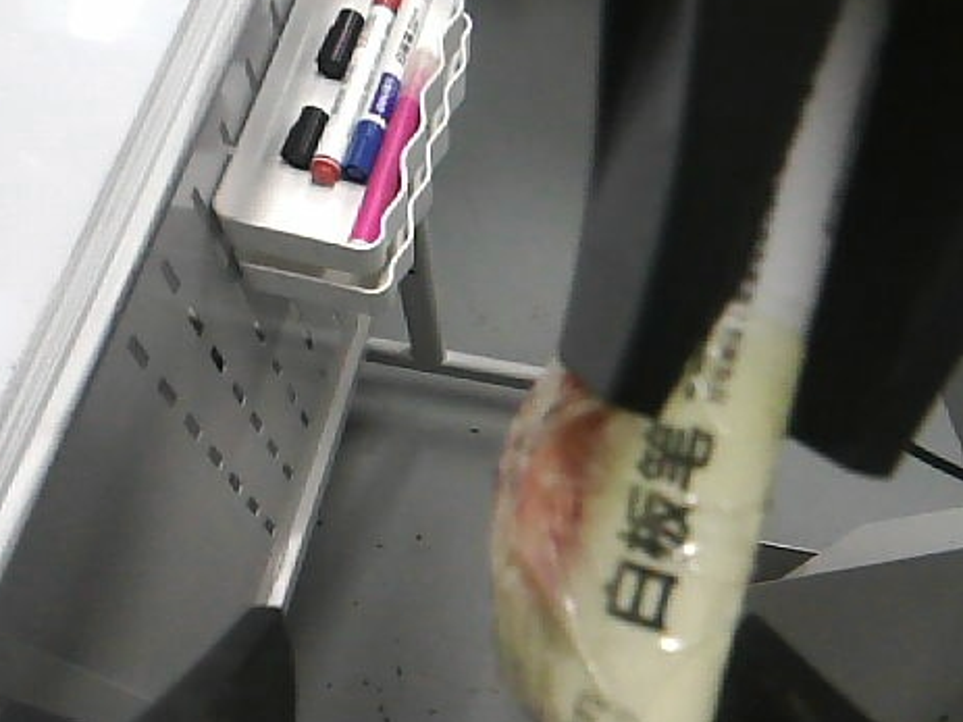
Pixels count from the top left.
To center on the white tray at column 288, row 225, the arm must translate left.
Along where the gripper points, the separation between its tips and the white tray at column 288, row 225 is 41.3 cm.
